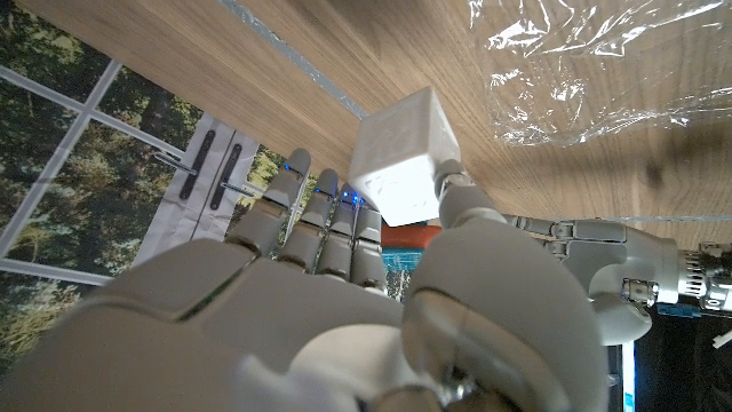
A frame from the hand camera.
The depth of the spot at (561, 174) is 35.9 cm.
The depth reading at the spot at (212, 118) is 45.8 cm.
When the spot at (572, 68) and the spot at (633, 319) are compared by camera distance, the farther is the spot at (633, 319).
